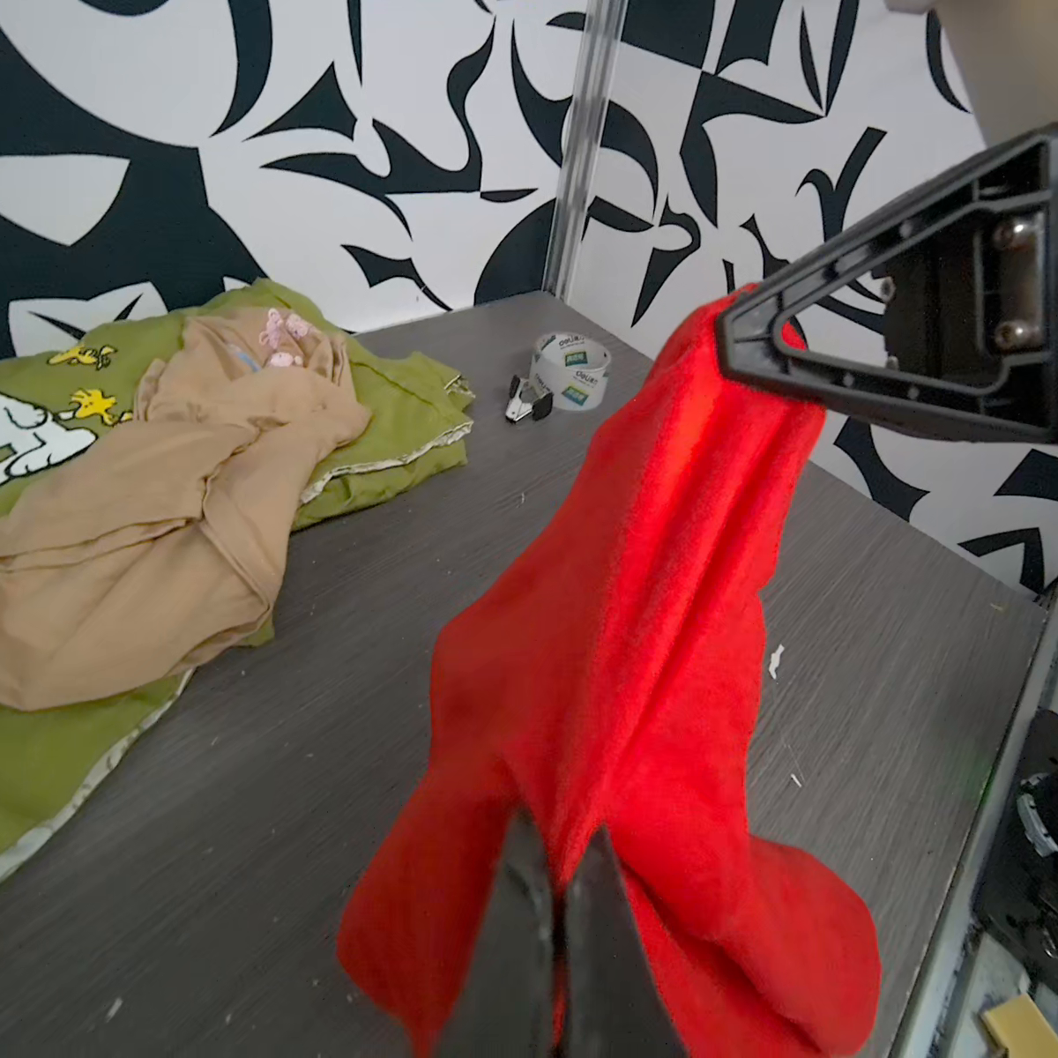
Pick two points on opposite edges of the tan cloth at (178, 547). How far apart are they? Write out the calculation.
True size: about 16.0 cm
Endpoints: (85, 454), (259, 627)
Size in pixels = sqrt((259 - 85)^2 + (627 - 454)^2) = 245 px
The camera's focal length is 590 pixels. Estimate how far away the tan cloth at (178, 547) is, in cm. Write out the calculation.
Depth = focal length * true size / size in pixels = 590 * 16.0 / 245 = 38.5 cm
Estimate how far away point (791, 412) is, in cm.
15.1
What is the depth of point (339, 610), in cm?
42.2
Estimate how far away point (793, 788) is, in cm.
38.5
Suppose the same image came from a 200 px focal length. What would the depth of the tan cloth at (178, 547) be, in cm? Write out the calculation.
Depth = focal length * true size / size in pixels = 200 * 16.0 / 245 = 13.1 cm
